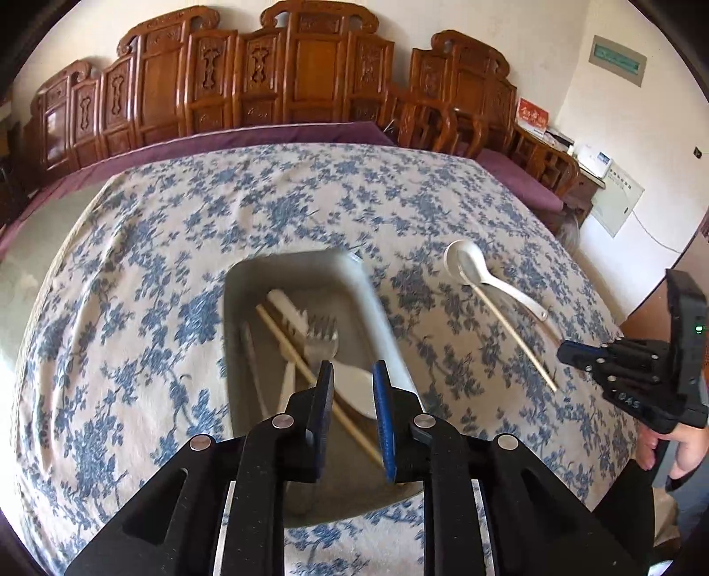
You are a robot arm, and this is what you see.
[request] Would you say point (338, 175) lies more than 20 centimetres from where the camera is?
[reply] yes
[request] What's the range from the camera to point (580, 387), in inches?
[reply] approx. 9.9 inches
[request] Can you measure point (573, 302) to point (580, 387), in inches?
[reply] approx. 6.7 inches
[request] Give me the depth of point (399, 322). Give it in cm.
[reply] approx. 27.6 centimetres
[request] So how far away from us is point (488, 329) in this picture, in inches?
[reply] approx. 11.4 inches
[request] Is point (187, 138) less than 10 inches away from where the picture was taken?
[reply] no
